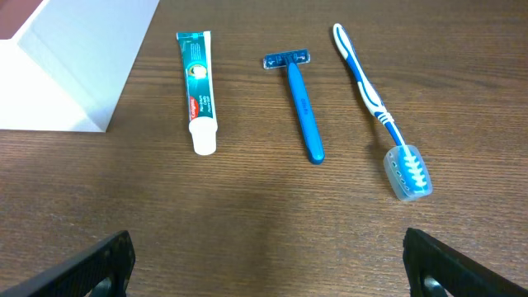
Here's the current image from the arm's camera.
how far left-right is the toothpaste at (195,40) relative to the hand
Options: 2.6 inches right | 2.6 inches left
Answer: 2.6 inches left
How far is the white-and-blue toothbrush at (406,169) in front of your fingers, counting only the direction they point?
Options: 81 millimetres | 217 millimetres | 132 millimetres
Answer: 81 millimetres
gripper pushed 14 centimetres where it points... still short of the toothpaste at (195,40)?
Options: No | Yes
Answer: Yes
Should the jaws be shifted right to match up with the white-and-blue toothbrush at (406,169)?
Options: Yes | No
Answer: Yes
